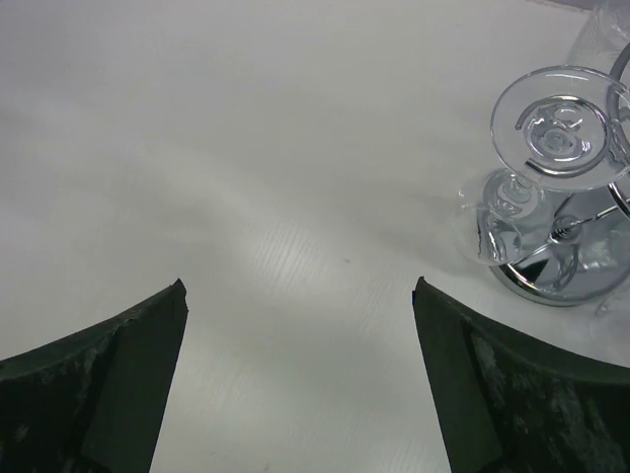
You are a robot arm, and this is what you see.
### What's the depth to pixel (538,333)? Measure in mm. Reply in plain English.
The camera sees pixel (538,333) at a depth of 394 mm.

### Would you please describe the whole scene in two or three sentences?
The photo looks down on a plain, pale surface that is mostly empty. Clear stemmed glasses hang upside down on a shiny metal stand at the right. Two dark gripper fingers reach in from the bottom corners.

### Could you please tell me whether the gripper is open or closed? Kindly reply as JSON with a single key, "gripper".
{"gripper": "open"}

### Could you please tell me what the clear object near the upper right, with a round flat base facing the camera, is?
It is an upside-down stemmed drinking glass.

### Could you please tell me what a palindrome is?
A palindrome is a word or phrase that reads the same forwards and backwards, such as "level".

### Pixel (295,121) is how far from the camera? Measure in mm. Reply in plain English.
The distance between the lens and pixel (295,121) is 499 mm.

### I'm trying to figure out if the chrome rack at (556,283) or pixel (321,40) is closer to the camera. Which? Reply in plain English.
Between the chrome rack at (556,283) and pixel (321,40), the one that comes first in depth is the chrome rack at (556,283).

